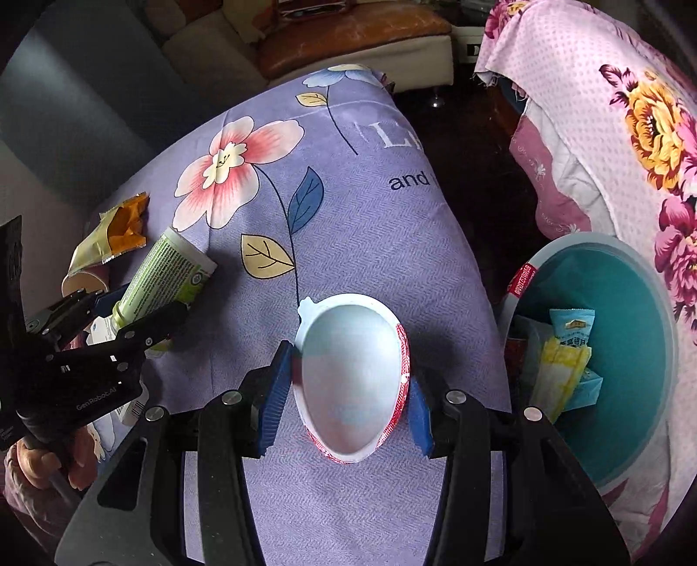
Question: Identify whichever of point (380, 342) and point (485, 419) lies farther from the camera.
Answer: point (380, 342)

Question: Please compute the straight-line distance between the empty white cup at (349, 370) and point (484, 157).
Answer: 91.3 cm

